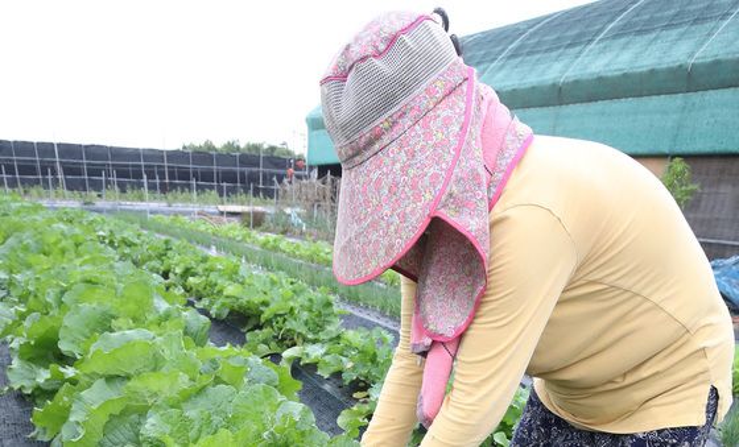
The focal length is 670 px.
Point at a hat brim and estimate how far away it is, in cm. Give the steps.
Location: (399, 189)
Endpoints: (338, 278), (473, 70)
Size in the image = sqrt((473 - 338)^2 + (278 - 70)^2) = 248 px
Real size ≈ 31.5 cm
Distance = focal length * real size / size in the image = 670 * 31.5 / 248 = 85.1 cm
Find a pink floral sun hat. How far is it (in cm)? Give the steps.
Location: (420, 178)
Endpoints: (400, 12), (432, 419)
Size in the image = sqrt((432 - 400)^2 + (419 - 12)^2) = 408 px
Real size ≈ 52.2 cm
Distance = focal length * real size / size in the image = 670 * 52.2 / 408 = 85.7 cm
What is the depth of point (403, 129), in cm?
84.4
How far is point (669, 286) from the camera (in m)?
0.937
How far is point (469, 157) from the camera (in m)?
0.828
